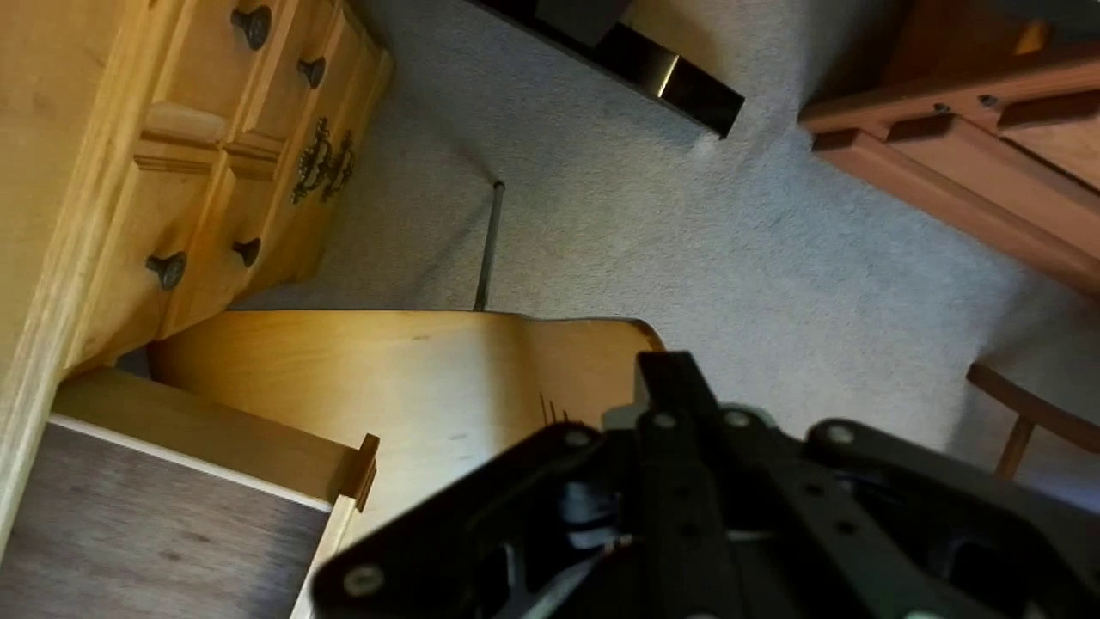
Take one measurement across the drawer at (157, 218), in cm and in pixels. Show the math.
Real span ≈ 16.1 cm
Edge pixels: (116, 354), (180, 145)
Span in the image = √((180 − 116)² + (354 − 145)²) = 219 px
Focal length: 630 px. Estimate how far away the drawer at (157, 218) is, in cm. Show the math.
Depth = focal length × real span ÷ span in the image = 630 × 16.1 ÷ 219 = 46.3 cm
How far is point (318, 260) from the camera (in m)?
1.036
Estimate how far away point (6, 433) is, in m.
0.368
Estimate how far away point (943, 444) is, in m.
1.334
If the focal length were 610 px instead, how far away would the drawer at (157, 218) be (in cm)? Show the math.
Depth = focal length × real span ÷ span in the image = 610 × 16.1 ÷ 219 = 44.8 cm
